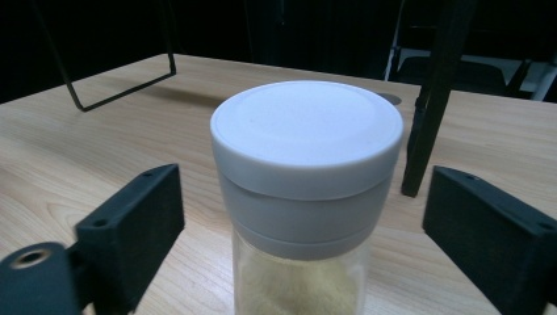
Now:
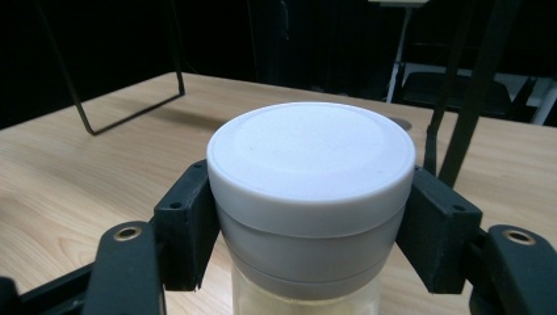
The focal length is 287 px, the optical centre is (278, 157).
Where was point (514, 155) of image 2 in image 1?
[500, 127]
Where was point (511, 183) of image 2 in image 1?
[495, 151]
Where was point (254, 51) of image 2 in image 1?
[249, 36]
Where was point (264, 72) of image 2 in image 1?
[260, 58]
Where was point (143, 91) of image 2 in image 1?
[135, 70]
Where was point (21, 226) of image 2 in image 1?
[10, 192]
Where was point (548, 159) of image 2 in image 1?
[533, 130]
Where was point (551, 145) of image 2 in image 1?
[537, 117]
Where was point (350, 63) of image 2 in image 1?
[346, 48]
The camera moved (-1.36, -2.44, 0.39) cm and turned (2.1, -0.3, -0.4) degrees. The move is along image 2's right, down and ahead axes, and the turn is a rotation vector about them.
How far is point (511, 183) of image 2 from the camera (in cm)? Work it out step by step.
In image 1: (495, 151)
Lens distortion: small
With the camera's turn undone = (495, 151) rotated by (-2.1, 0.3, 0.4) degrees = (497, 163)
Parallax in y = 163 − 183 = -20 px
Pixels from centre = 163 − 157 = 6 px
Depth = (focal length × move down − pixels from centre × move ahead) / parallax = (287 × (-2.44) − 6 × 0.39) / (-20) = (-700.28 − 2.34) / (-20) = -702.62 / (-20) = 35.1 cm
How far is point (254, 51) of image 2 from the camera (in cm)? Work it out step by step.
In image 1: (249, 36)
Lens distortion: small
With the camera's turn undone = (249, 36) rotated by (-2.1, 0.3, 0.4) degrees = (252, 48)
Parallax in y = 48 − 51 = -3 px, too small to triangulate
Estimated depth ≈ 178.3 cm
